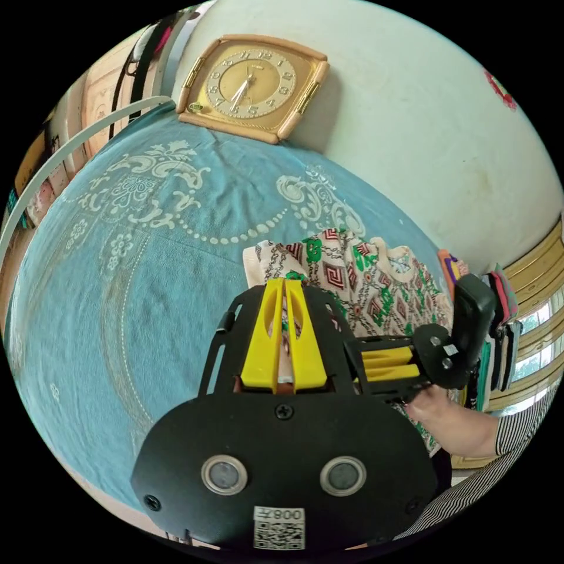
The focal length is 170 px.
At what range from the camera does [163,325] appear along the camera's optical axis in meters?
0.18

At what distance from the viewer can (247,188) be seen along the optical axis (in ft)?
1.05

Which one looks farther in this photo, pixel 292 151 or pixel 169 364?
pixel 292 151

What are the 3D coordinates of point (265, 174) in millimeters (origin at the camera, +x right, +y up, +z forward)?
(-47, 285, 361)

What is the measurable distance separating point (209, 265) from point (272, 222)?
151mm

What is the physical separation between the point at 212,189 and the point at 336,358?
356mm

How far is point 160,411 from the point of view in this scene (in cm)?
13.4

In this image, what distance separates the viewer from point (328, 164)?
0.54 m

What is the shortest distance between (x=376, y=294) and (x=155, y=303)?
42.1 cm

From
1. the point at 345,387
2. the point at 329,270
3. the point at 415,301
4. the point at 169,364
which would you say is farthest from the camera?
the point at 415,301

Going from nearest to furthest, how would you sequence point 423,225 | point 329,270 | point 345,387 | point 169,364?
point 345,387 < point 169,364 < point 329,270 < point 423,225

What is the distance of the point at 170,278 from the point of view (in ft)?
0.66

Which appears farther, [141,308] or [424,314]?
[424,314]

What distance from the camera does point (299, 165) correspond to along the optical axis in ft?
1.46

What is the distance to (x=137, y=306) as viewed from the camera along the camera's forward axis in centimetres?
16.8

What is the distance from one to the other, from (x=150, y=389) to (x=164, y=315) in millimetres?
100

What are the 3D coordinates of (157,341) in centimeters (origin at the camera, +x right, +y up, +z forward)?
(-16.0, -6.8, 16.6)

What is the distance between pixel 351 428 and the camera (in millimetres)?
40

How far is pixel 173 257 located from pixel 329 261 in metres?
0.28

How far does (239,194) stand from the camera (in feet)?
1.00

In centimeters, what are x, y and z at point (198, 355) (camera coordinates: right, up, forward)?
(-10.8, -8.6, 18.2)

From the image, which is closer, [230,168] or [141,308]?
[141,308]

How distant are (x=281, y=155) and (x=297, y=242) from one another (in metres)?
0.36
